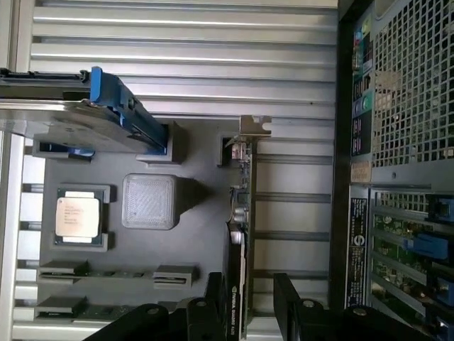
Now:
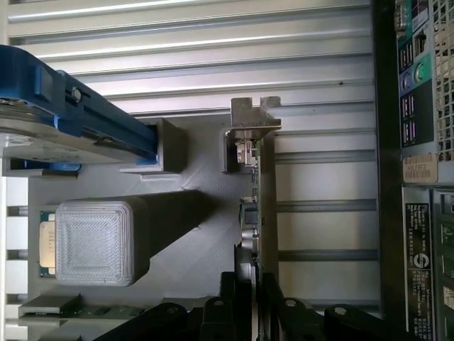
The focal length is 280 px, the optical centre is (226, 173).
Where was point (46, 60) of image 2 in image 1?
[66, 59]
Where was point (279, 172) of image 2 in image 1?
[259, 169]
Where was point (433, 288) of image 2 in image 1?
[366, 261]
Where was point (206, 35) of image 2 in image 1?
[208, 54]
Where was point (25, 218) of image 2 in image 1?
[40, 194]
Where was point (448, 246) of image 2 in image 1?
[378, 229]
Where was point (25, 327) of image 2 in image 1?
[35, 288]
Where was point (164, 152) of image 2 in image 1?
[173, 146]
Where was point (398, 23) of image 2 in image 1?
[354, 64]
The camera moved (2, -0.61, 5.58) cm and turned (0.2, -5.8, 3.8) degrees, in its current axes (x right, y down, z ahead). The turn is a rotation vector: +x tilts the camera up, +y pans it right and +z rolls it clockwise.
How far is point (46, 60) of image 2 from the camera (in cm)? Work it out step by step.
Match in image 1: (66, 59)
Lens distortion: small
With the camera's turn undone = (66, 59) rotated by (-0.2, 5.8, -3.8) degrees = (95, 75)
Disparity in x = 95 − 46 = 49 px
Pixels from centre = 95 − 226 = -131 px
Depth = (focal length × move right − pixels from centre × move ahead) ÷ disparity = (280 × 2 − (-131) × 5.58) ÷ 49 = (560 − (-730.98)) ÷ 49 = 1290.98 ÷ 49 = 26.3 cm
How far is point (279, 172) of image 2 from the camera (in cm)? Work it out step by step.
Match in image 1: (259, 169)
Lens distortion: small
With the camera's turn undone = (259, 169) rotated by (-0.2, 5.8, -3.8) degrees = (288, 167)
Disparity in x = 288 − 279 = 9 px, too small to triangulate
Estimated depth ≈ 22.9 cm
